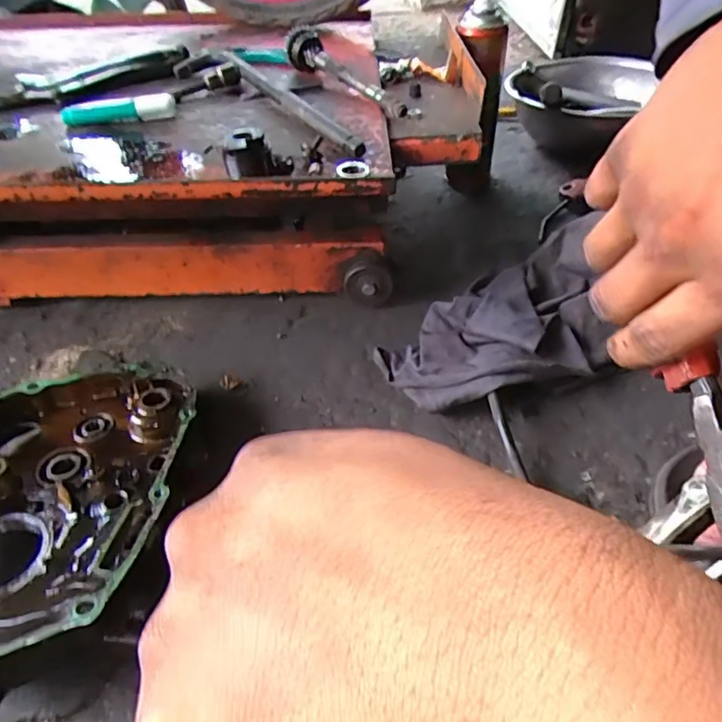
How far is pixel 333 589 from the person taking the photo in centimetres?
9.2

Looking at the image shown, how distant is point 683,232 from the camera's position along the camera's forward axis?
0.18 m

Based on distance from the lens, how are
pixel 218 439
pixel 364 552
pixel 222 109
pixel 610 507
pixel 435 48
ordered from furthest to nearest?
pixel 435 48 → pixel 222 109 → pixel 218 439 → pixel 610 507 → pixel 364 552

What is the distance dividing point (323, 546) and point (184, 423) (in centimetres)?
33.6

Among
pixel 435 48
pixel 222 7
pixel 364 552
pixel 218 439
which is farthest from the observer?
pixel 222 7

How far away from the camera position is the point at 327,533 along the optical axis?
0.331 feet

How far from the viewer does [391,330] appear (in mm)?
545

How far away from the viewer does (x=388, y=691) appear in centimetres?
7.6

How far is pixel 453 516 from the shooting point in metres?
0.09

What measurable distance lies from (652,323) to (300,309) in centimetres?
41.9

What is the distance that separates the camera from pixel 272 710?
8.4 centimetres

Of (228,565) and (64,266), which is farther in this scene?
(64,266)

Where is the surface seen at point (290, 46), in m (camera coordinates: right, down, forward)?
(-0.079, -0.349, 0.600)

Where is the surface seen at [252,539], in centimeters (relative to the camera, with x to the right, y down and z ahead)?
(-2.2, 3.6, 10.9)

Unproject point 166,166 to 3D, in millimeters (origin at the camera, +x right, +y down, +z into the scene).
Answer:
(-163, -163, 451)

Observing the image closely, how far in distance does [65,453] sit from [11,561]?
81 millimetres

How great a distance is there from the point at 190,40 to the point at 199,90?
275 mm

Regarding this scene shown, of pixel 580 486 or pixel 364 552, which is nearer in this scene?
pixel 364 552

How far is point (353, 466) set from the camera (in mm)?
112

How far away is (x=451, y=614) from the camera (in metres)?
0.08

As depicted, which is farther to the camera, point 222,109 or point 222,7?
point 222,7

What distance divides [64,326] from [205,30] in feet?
1.73

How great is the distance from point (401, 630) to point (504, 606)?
0.052 ft
